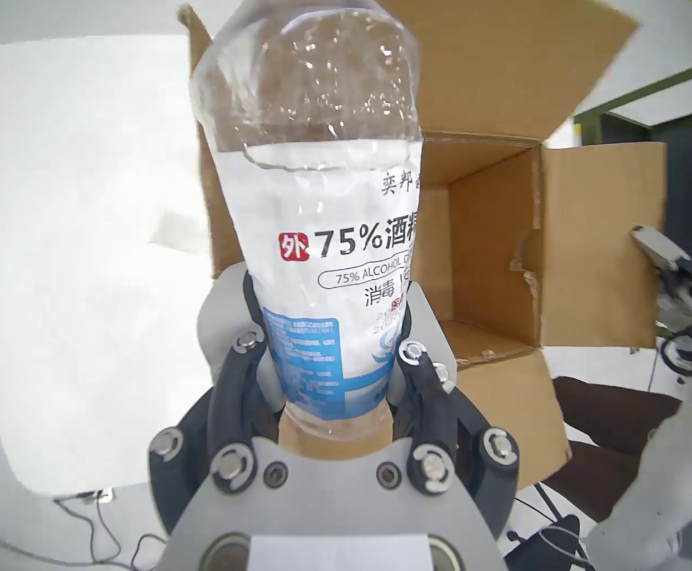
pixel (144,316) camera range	0.326 metres
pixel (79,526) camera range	0.796 metres
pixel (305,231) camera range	0.070 metres
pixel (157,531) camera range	0.872 metres
